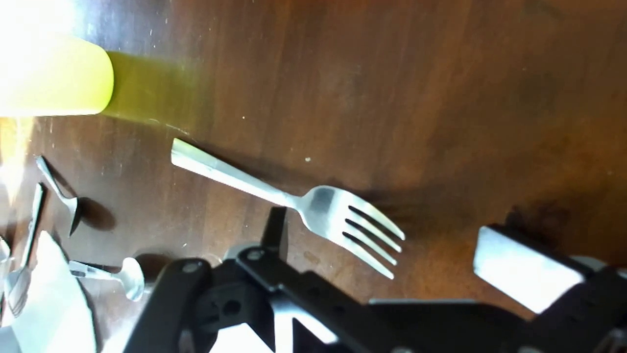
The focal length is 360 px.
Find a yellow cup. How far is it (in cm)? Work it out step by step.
Location: (55, 66)
Edge pixels: (56, 34), (56, 114)
Apparent size = 114 − 34 = 80 px
Real size ≈ 5.9 cm
Distance from the camera = focal length × real size / apparent size = 360 × 5.9 / 80 = 26.6 cm
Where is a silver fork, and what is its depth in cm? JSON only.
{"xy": [325, 206], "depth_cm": 18.8}
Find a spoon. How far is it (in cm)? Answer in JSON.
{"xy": [129, 276], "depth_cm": 29.4}
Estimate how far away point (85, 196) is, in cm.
34.1
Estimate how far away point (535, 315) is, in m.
0.08
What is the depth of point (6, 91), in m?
0.24
